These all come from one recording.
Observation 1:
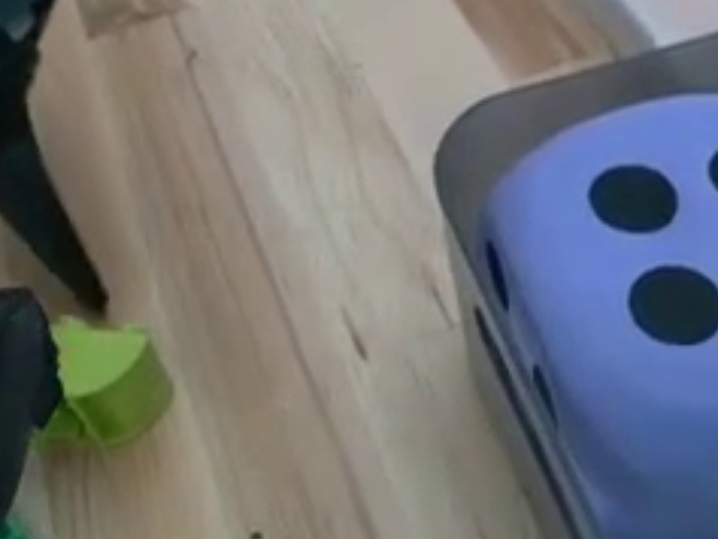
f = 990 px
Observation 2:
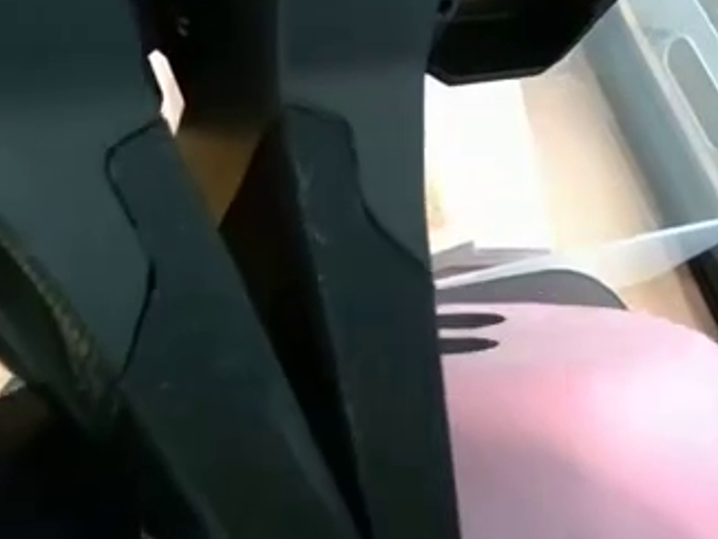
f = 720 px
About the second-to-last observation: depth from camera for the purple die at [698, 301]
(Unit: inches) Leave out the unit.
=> 7.6
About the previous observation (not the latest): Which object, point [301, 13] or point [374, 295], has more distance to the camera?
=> point [301, 13]
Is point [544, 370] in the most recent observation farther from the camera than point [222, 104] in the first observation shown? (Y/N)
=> N
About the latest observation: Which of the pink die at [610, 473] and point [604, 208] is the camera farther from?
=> point [604, 208]
